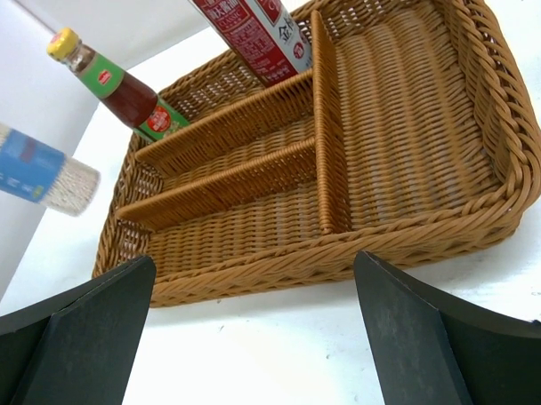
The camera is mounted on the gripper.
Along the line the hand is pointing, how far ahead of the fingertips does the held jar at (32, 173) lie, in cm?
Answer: roughly 16.2 cm
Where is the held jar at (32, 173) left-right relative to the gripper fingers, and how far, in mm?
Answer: left: 214 mm
